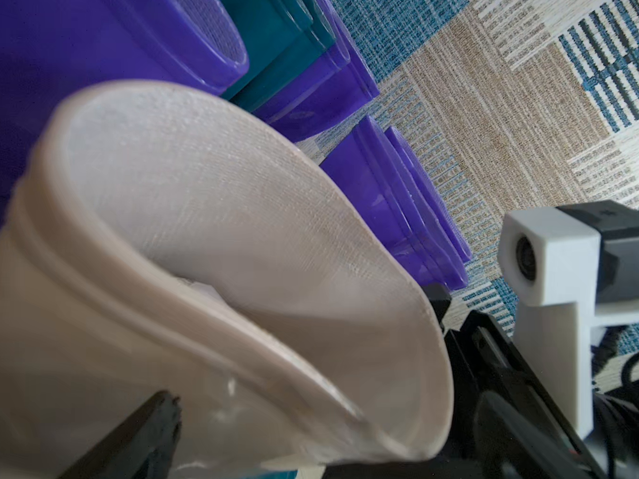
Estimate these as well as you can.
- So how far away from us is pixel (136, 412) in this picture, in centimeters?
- Its depth is about 8.7 cm.
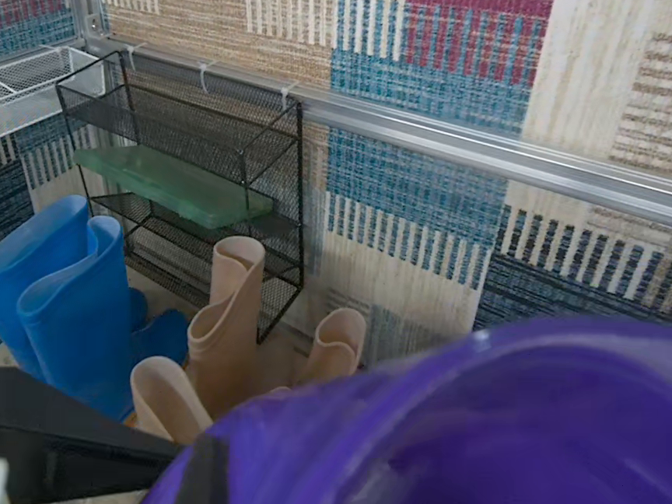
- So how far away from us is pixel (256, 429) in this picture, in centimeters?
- Its depth is about 10.0 cm.
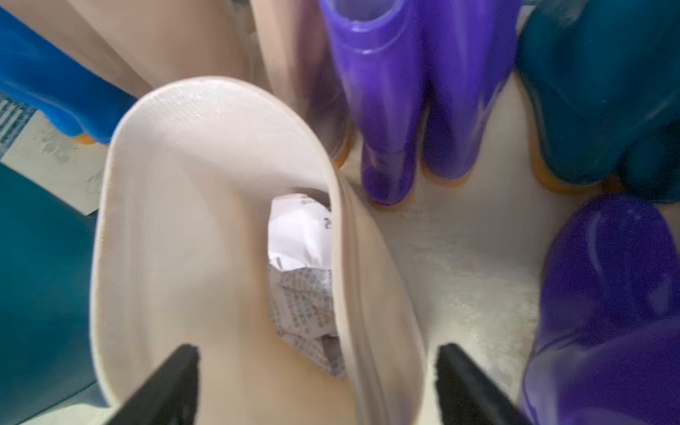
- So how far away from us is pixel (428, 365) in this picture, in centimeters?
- Its depth is about 32.3 cm.
